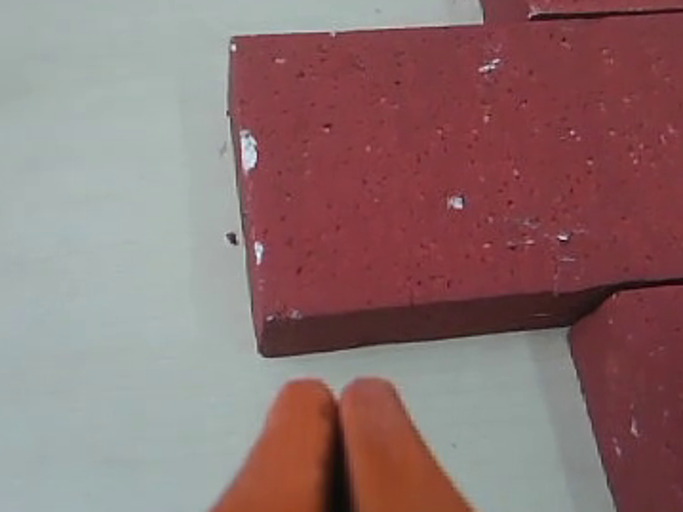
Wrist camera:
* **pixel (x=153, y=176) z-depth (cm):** 39.3
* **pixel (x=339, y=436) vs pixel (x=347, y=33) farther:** pixel (x=347, y=33)
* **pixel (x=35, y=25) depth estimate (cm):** 41.4
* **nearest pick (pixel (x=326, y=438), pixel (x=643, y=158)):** pixel (x=326, y=438)
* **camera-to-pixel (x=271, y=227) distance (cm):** 33.7
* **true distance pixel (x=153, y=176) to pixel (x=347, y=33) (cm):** 10.1
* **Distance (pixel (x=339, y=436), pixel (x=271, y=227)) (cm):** 24.0
